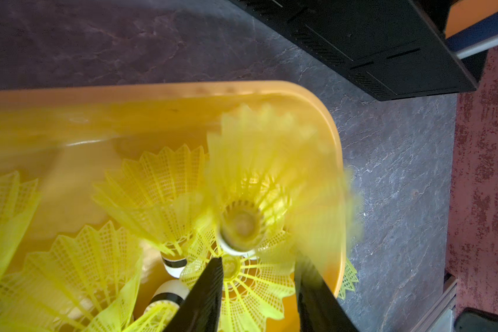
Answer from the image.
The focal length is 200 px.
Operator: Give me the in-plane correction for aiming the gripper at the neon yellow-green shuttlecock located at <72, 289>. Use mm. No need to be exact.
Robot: left by 111; down by 32
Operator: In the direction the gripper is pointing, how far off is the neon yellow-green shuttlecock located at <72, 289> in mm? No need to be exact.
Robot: 8
